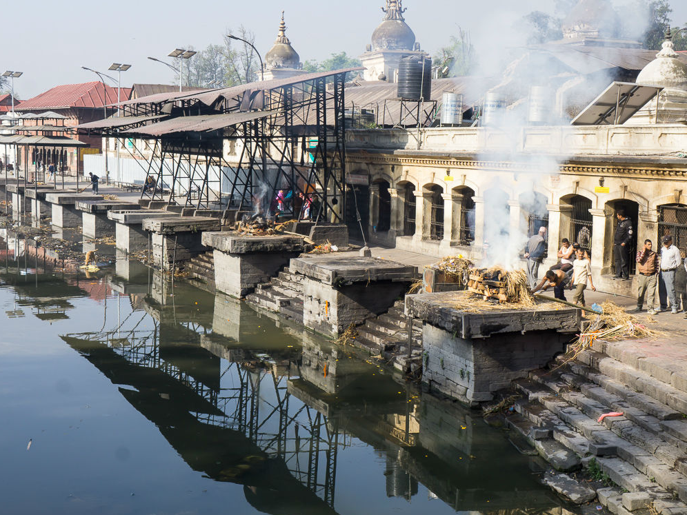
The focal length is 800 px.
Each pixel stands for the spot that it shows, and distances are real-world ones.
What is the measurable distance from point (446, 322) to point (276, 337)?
559 centimetres

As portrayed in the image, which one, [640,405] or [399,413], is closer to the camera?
[640,405]

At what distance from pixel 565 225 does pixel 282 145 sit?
1476 centimetres

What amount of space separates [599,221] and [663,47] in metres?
6.87

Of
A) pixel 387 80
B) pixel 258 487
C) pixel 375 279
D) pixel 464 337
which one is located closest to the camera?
pixel 258 487

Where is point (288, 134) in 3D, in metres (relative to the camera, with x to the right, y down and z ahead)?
(-1.63, -3.65, 23.93)

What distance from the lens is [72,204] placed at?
3191 centimetres

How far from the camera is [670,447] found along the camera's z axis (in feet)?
28.9

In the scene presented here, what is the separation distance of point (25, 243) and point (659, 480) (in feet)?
85.9

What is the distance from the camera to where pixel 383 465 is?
10.0 metres

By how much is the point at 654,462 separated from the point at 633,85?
35.5ft

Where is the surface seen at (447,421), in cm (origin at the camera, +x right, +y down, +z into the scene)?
(146, 231, 1132)

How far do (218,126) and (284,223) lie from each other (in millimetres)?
3049

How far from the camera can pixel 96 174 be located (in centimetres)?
4576

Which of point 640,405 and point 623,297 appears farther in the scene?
point 623,297

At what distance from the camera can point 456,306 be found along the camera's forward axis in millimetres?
11732

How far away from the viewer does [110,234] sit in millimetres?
29850

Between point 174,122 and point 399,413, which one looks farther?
point 174,122

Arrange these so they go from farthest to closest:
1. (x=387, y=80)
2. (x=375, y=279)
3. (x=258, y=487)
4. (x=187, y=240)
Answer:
1. (x=387, y=80)
2. (x=187, y=240)
3. (x=375, y=279)
4. (x=258, y=487)

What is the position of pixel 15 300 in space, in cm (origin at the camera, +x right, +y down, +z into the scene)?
(-784, 102, 1916)

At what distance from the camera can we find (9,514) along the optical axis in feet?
27.2

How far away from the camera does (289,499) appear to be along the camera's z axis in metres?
8.97

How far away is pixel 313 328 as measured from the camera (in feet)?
54.0
